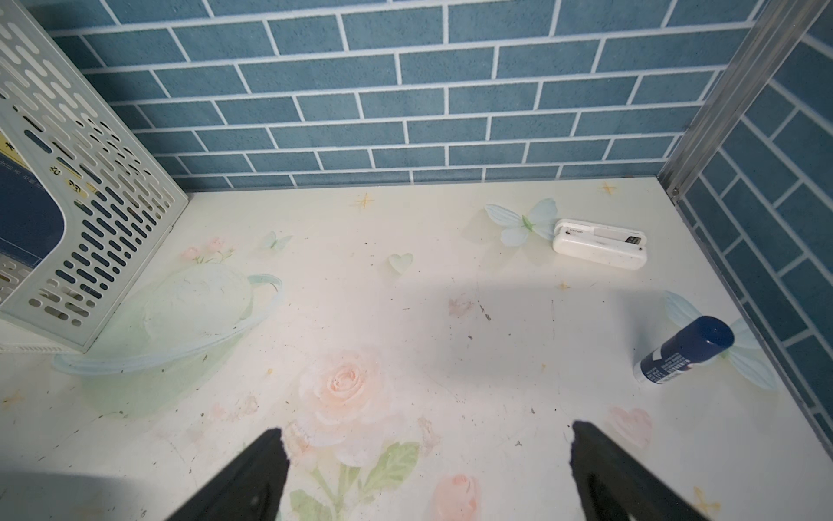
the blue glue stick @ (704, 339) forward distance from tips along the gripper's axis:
118 mm
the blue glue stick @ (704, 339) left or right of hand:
Right
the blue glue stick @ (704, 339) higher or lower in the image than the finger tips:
Higher
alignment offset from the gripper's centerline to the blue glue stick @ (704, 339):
Right: 216 mm, then down: 56 mm
